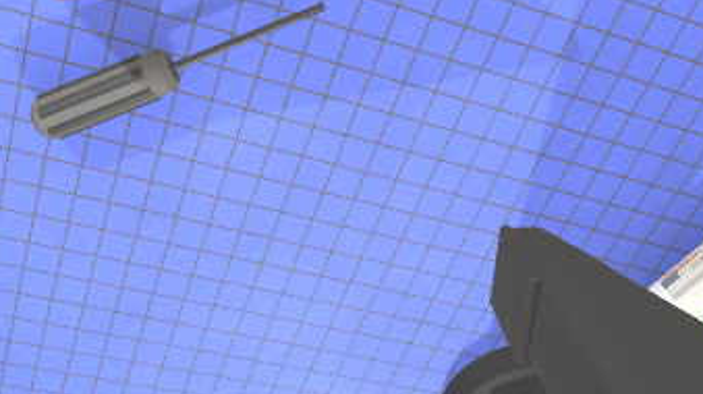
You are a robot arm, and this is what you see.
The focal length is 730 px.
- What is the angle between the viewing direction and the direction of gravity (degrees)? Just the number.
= 33
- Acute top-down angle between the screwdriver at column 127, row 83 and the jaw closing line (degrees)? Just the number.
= 22
